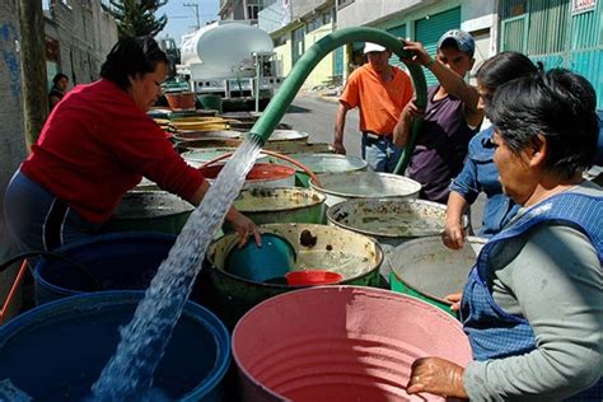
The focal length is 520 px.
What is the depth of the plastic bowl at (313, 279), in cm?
193.3
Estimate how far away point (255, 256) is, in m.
2.043
